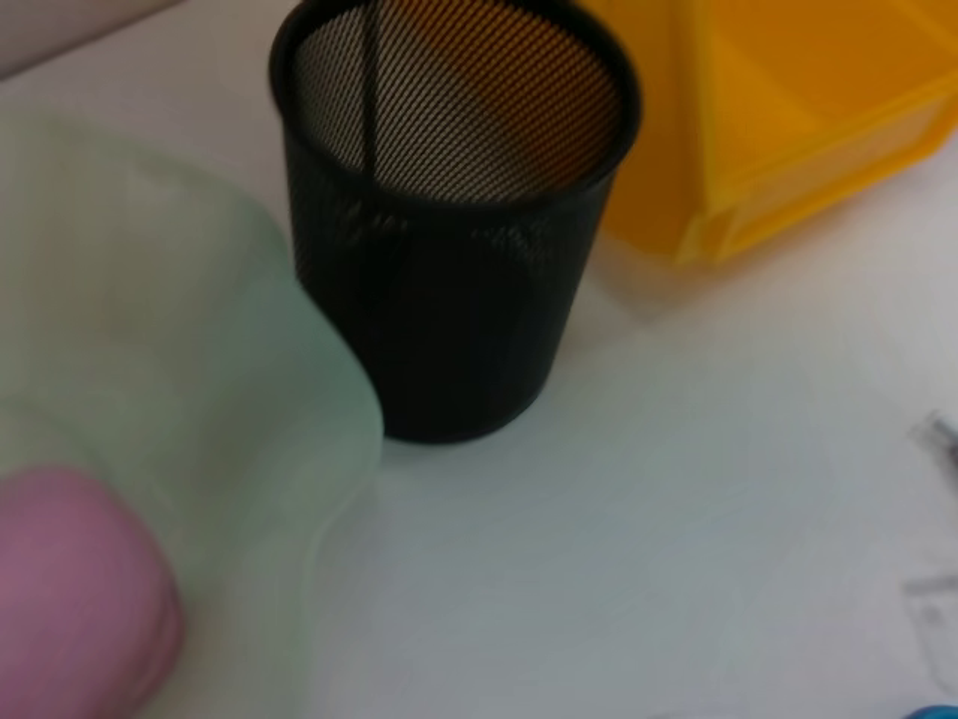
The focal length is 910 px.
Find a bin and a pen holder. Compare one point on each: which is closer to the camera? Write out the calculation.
Bin: pixel (777, 107), depth: about 36.5 cm
Pen holder: pixel (448, 270), depth: about 20.5 cm
Depths: 20.5 < 36.5
Closer: pen holder
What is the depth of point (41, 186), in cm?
24.8
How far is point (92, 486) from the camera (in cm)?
20.9
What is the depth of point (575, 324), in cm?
30.2
